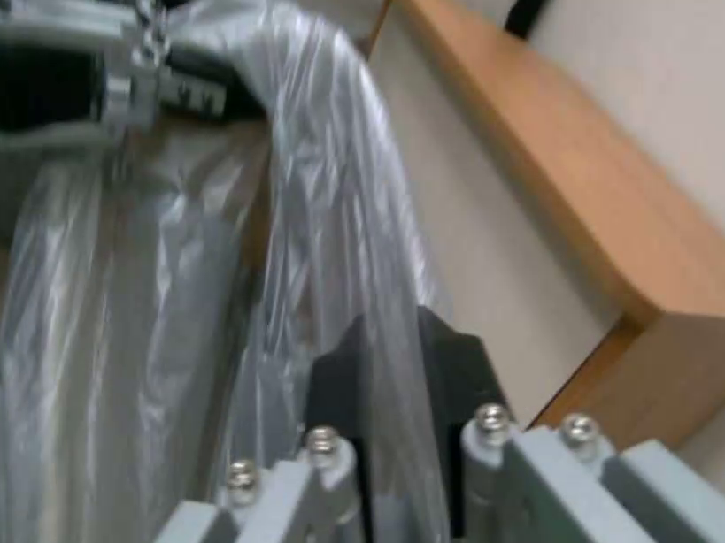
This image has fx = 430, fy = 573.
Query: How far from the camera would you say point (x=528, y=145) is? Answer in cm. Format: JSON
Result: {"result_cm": 31.4}
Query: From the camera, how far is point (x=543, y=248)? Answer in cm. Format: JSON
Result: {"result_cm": 29.9}
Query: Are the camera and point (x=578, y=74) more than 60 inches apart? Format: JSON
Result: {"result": false}
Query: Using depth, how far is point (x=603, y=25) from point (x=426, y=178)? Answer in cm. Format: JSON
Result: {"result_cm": 40.9}
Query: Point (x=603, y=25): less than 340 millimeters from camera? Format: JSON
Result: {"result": false}
